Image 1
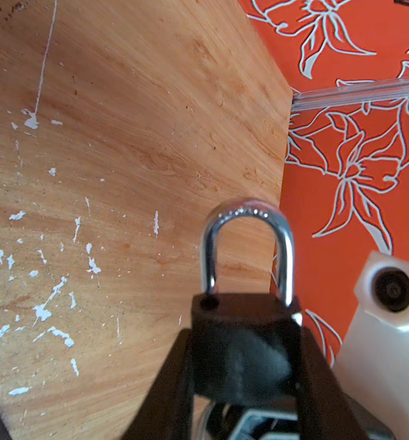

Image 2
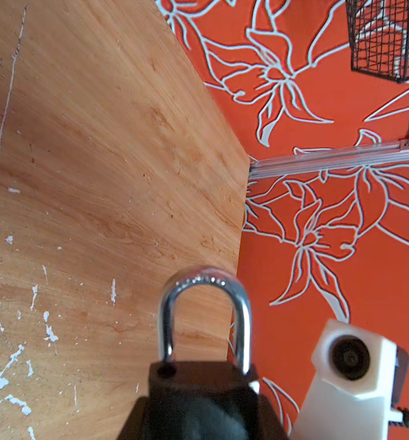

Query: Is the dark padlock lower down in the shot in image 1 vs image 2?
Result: no
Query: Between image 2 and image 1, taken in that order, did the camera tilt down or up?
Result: down
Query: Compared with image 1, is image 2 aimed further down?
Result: no
